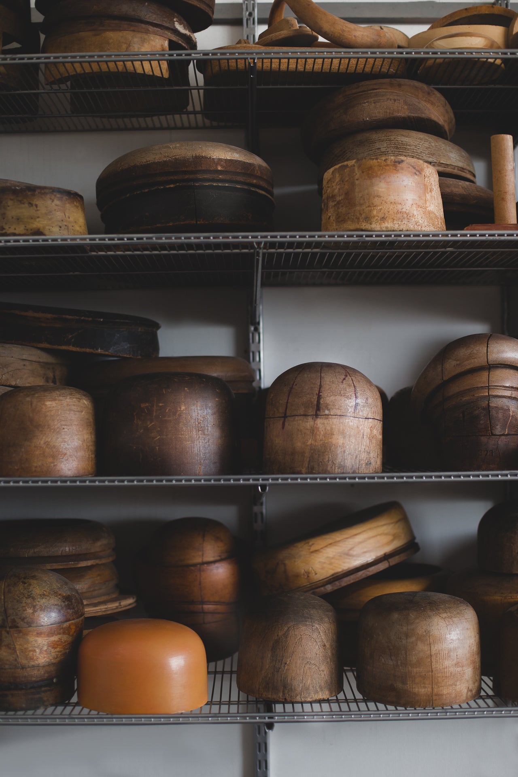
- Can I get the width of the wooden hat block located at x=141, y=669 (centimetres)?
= 18.1
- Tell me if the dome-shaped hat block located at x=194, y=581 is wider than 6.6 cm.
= Yep
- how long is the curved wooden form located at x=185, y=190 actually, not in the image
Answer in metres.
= 0.280
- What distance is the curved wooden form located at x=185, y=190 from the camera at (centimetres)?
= 143.3
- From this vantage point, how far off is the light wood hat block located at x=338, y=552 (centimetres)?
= 145.7
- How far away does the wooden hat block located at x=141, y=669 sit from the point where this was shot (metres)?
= 1.279
